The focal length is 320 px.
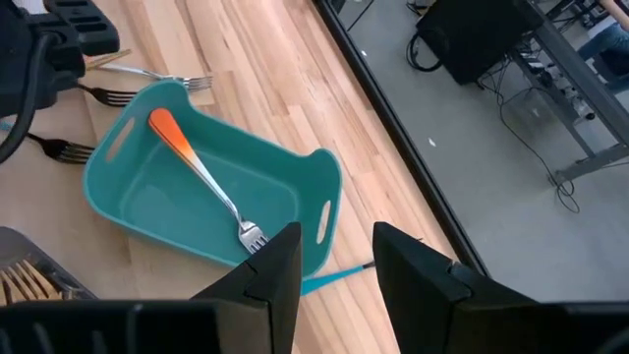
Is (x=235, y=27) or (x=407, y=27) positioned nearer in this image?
(x=235, y=27)

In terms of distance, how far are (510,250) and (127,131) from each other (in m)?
2.062

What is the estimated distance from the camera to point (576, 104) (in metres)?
2.320

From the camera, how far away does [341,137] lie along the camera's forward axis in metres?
0.466

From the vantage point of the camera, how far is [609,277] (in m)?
2.101

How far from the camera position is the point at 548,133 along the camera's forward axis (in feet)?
8.583

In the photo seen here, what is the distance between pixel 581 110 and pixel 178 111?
2932 millimetres

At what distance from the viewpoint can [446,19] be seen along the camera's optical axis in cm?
216.4

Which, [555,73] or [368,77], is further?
[555,73]

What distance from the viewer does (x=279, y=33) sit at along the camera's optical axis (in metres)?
0.510

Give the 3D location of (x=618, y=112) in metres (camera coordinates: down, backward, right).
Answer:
(-0.408, -1.922, 1.875)

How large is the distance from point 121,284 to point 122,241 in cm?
3.9

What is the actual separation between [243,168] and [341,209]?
0.135 m

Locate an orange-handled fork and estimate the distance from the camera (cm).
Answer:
(203, 174), 31.8 cm

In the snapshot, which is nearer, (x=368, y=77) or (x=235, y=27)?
(x=235, y=27)

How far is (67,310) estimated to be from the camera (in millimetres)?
34

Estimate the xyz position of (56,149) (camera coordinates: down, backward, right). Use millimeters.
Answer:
(-28, -299, -243)

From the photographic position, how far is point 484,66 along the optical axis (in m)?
2.198
